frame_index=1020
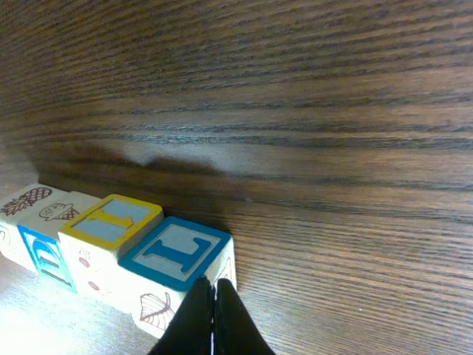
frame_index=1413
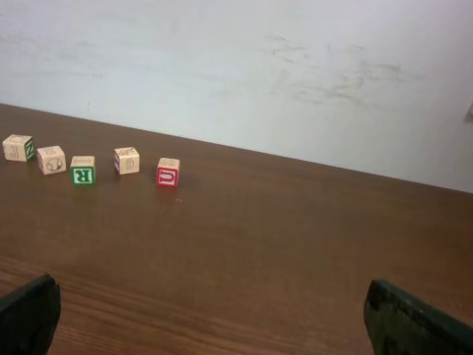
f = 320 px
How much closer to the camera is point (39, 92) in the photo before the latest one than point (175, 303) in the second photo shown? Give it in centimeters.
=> 16.2 cm
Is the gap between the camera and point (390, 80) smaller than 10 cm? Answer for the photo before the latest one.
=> Yes
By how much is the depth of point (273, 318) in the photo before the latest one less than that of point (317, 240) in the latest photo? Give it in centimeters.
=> 29.1 cm
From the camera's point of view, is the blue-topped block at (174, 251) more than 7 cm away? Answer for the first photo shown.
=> Yes
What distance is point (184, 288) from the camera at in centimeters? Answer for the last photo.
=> 31.1 cm
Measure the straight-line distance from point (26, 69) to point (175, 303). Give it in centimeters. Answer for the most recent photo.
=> 58.1 cm
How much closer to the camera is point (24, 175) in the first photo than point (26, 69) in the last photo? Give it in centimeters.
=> 43.1 cm
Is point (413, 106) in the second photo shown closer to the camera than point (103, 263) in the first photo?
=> No
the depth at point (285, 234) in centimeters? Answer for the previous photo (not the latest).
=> 10.5 cm
